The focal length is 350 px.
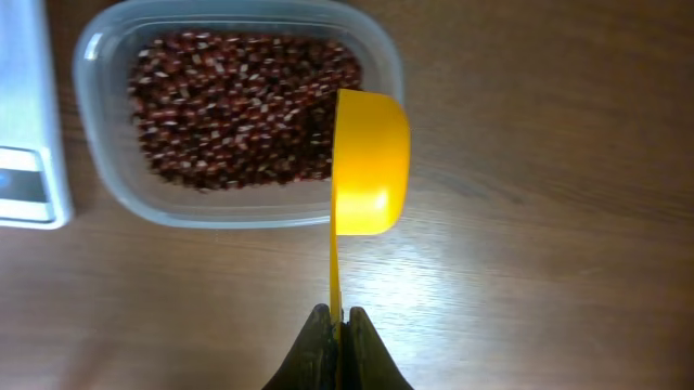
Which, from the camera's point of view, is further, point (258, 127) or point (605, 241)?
point (605, 241)

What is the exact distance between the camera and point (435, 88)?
26.0 centimetres

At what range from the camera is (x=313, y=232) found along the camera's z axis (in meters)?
0.29

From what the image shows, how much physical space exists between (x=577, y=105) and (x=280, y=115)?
0.23 meters

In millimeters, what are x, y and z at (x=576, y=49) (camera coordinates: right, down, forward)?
(175, -110, 263)

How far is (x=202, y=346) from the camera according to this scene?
0.32 m

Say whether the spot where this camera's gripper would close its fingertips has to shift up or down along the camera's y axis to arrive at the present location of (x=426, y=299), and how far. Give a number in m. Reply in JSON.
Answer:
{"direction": "down", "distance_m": 0.065}

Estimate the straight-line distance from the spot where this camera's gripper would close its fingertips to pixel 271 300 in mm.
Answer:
233

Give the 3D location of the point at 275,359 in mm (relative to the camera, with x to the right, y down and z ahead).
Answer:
(-65, 159, 337)

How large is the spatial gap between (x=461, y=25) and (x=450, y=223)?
15.6cm

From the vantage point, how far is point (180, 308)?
0.30 meters

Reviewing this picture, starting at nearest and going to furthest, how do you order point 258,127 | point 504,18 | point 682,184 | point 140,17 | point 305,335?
point 305,335 → point 140,17 → point 258,127 → point 504,18 → point 682,184

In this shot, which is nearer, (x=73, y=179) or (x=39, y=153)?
(x=39, y=153)

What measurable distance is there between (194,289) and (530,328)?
13.11 inches

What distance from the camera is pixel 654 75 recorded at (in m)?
0.28

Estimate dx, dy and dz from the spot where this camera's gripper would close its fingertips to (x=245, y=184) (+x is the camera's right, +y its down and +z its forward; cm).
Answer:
(-6.3, -4.1, 13.0)

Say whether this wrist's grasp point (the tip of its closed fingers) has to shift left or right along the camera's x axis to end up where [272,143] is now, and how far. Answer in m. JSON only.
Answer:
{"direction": "left", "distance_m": 0.046}

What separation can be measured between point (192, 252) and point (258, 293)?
2.59 inches

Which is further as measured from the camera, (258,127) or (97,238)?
(97,238)

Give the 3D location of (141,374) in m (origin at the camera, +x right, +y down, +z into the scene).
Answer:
(-0.188, 0.168, 0.324)

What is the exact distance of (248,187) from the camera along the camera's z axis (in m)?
0.22

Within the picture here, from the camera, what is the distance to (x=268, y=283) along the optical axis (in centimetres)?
30.4

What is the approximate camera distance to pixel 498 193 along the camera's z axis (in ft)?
0.98

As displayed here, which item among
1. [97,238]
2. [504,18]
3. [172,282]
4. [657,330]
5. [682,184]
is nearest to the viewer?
[504,18]

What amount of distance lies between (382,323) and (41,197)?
28.8 centimetres

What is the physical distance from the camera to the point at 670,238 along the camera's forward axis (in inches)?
13.49

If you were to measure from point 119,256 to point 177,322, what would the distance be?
7.7cm
